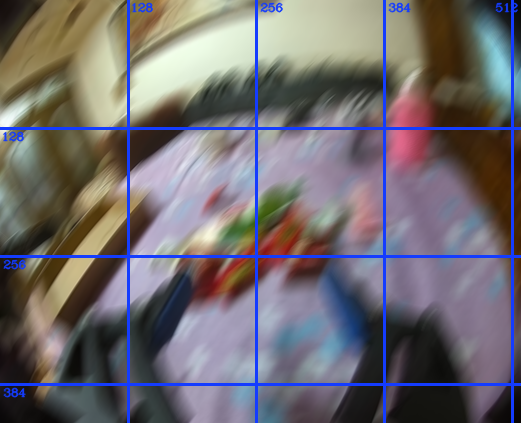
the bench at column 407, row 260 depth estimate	16.9 centimeters.
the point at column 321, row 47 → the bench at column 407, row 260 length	168.8 centimeters.
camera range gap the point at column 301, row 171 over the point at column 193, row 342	18.4 centimeters.
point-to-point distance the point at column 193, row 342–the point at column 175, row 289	12.4 centimeters.
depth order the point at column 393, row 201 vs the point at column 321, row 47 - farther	The point at column 321, row 47.
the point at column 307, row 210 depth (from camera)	26.5 centimeters.
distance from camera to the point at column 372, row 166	31.3 centimeters.
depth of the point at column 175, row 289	7.9 centimeters.
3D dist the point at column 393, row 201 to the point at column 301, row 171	16.7 centimeters.
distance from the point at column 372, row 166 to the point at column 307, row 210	16.9 centimeters.
